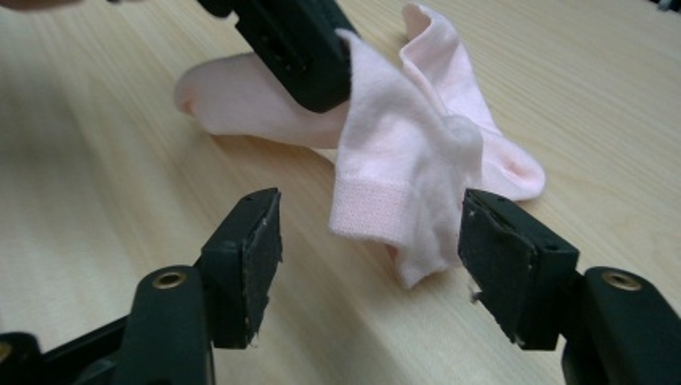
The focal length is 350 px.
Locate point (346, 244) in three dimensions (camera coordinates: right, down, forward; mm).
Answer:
(3, 24, 161)

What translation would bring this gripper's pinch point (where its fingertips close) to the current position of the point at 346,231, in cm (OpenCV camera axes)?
(-0.7, 0.5, -1.3)

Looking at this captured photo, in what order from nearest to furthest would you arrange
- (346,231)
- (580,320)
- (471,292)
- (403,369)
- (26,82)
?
(580,320)
(346,231)
(403,369)
(471,292)
(26,82)

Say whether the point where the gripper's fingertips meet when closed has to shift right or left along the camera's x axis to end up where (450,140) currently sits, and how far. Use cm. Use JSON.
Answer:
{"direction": "right", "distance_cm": 2.6}

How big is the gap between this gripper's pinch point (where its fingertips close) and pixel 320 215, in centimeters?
6.0

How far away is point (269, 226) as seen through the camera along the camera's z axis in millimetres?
83

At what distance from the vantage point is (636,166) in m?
0.22

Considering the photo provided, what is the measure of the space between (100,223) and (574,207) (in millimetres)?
238

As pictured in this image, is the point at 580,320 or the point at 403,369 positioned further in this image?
the point at 403,369

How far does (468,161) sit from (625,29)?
34.5cm

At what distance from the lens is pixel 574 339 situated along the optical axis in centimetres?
6.7

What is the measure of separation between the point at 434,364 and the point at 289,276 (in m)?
0.07

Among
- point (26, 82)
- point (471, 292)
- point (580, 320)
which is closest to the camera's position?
point (580, 320)

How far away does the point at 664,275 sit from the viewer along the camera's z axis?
170 mm

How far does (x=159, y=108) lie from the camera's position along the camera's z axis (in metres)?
0.20

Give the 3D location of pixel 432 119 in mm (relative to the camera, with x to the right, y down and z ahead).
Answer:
(29, -22, 108)

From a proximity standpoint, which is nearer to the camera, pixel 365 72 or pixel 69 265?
pixel 365 72

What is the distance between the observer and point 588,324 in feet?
0.20

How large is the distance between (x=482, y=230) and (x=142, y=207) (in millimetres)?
147

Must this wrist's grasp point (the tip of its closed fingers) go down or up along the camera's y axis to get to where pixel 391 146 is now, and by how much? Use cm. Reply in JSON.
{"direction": "up", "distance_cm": 2.0}

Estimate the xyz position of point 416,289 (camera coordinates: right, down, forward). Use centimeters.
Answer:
(3.3, 4.2, 15.2)

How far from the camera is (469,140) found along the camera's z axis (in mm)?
127

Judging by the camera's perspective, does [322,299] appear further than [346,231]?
Yes

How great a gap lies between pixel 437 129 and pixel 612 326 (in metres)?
0.07

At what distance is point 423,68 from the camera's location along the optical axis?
8.39 inches

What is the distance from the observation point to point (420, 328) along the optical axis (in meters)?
0.14

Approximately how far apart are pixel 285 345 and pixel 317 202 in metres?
0.07
